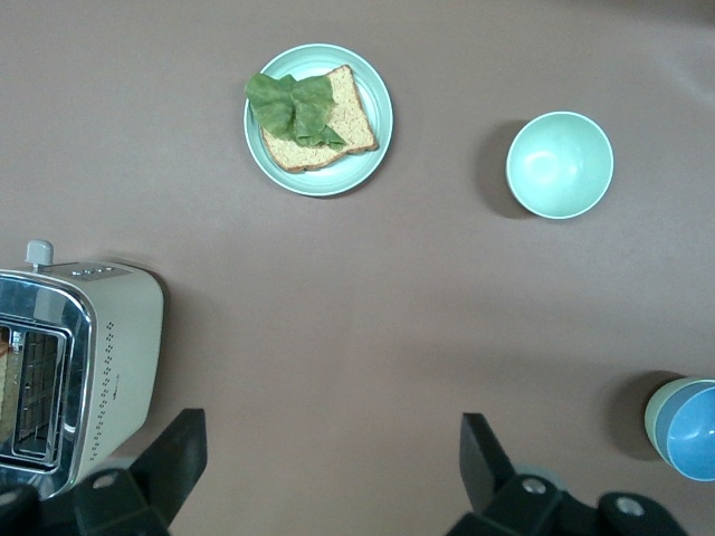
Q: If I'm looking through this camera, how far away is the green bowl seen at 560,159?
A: 590 mm
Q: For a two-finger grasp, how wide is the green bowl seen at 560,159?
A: 132 mm
